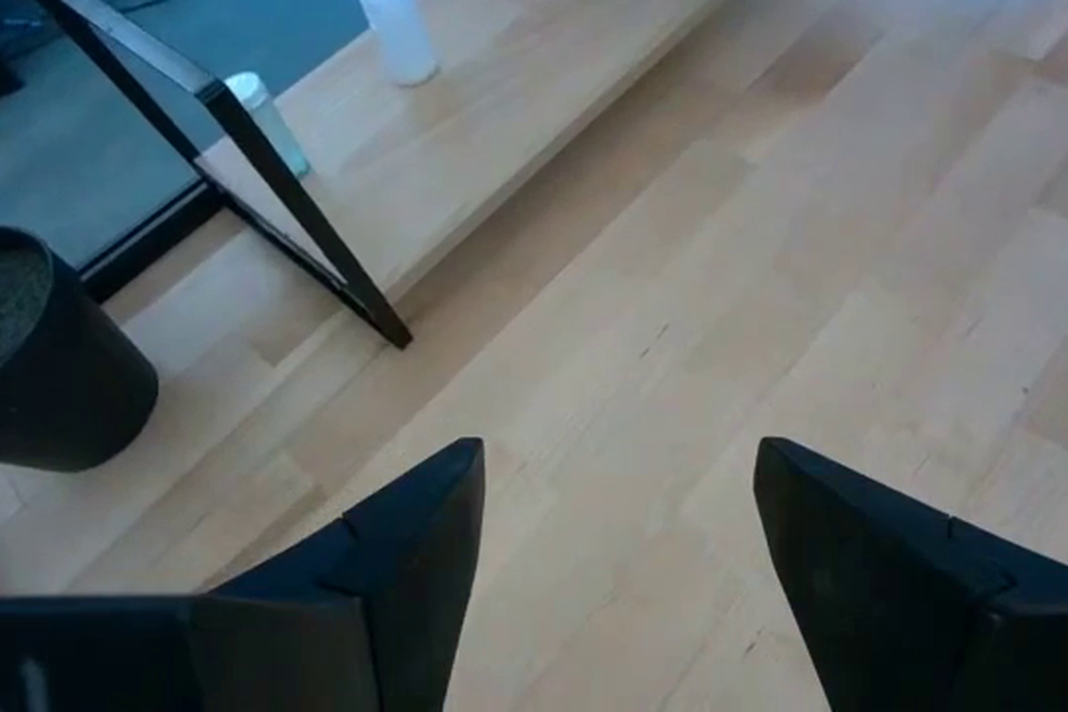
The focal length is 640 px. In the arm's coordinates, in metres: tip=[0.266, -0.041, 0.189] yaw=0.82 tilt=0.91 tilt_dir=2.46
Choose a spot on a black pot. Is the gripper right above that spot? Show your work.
Black pot: at (54, 414)
Spot straight below the gripper: (623, 647)
Gap right in the image ≈ -0.284 m
Gap up in the image ≈ 0.105 m
Image right, in the arm's axes = (cos(yaw), sin(yaw)) = (cos(0.82), sin(0.82)) = (0.682, 0.731)
Image up, in the arm's axes = (-sin(yaw), cos(yaw)) = (-0.731, 0.682)
Move = gap right * image right + gap up * image up = -0.284 * (0.682, 0.731) + 0.105 * (-0.731, 0.682) = (-0.270, -0.136) m
New position = tip + move = (0.266, -0.041) + (-0.270, -0.136) = (-0.004, -0.177) m
Length of the move = sqrt((-0.270)^2 + (-0.136)^2) = 0.302 m
Lined up (within 0.02 m)? 0.302 >= 0.02, so no
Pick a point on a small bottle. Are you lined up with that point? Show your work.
Small bottle: at (420, 58)
Spot straight below the gripper: (623, 647)
Gap right in the image ≈ -0.115 m
Gap up in the image ≈ 0.346 m
Image right, in the arm's axes = (cos(yaw), sin(yaw)) = (cos(0.82), sin(0.82)) = (0.682, 0.731)
Image up, in the arm's axes = (-sin(yaw), cos(yaw)) = (-0.731, 0.682)
Move = gap right * image right + gap up * image up = -0.115 * (0.682, 0.731) + 0.346 * (-0.731, 0.682) = (-0.331, 0.152) m
New position = tip + move = (0.266, -0.041) + (-0.331, 0.152) = (-0.065, 0.111) m
Length of the move = sqrt((-0.331)^2 + 0.152^2) = 0.364 m
Lined up (within 0.02 m)? 0.364 >= 0.02, so no
